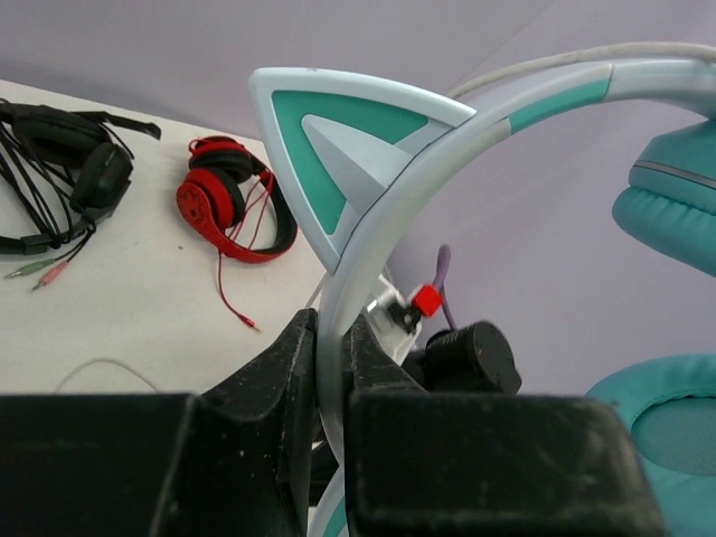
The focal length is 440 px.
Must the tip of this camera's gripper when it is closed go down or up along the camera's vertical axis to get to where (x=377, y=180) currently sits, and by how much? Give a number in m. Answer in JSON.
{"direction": "up", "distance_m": 0.039}

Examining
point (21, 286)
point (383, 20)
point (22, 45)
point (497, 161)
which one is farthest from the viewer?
point (497, 161)

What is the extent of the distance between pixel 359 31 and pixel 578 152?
0.378 meters

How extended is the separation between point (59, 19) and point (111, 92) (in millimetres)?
116

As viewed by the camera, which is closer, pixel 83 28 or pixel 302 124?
pixel 302 124

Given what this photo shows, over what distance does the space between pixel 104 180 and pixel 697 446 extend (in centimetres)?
52.9

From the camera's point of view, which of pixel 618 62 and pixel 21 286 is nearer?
pixel 618 62

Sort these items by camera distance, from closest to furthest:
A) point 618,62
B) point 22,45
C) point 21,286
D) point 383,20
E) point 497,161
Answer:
1. point 618,62
2. point 21,286
3. point 22,45
4. point 383,20
5. point 497,161

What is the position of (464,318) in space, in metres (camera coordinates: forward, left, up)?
(0.807, -0.212, -0.084)

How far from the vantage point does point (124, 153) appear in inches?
19.84

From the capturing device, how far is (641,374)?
0.581 ft

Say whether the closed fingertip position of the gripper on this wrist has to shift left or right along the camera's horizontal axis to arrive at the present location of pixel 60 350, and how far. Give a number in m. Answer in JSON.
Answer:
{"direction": "left", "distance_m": 0.287}

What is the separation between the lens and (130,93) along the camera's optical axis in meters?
0.608

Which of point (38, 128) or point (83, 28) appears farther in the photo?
point (83, 28)

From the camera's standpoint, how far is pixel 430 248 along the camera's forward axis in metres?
0.857

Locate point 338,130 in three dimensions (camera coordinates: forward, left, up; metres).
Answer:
(0.106, 0.003, 0.035)

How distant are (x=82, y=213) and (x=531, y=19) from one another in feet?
2.375

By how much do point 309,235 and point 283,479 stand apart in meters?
0.065

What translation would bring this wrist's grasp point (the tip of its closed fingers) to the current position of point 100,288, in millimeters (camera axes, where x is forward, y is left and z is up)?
(342, 276, -1)

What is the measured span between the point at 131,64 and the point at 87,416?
0.657m

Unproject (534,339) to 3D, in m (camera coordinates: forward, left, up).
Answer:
(0.722, -0.305, -0.110)

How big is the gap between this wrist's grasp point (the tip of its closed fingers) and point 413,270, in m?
0.745

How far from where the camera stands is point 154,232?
0.566 metres

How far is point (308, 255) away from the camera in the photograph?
733mm

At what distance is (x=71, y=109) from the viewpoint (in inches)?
21.97

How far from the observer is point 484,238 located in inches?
30.68

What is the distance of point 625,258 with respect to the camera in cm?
63.0
